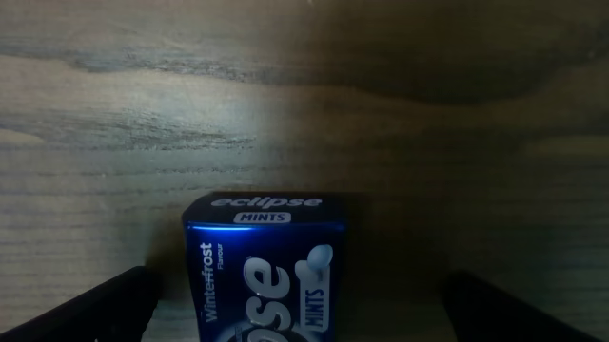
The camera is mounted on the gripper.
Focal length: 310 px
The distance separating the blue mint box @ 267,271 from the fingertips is 2.7cm.
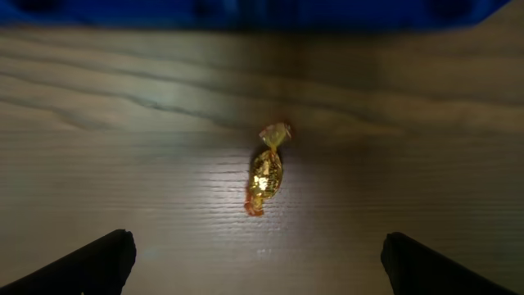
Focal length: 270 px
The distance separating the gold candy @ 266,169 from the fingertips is 6.0cm.
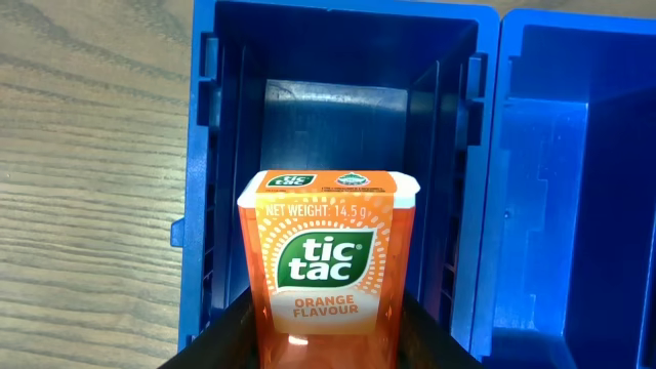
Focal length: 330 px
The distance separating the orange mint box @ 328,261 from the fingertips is 3.1cm.
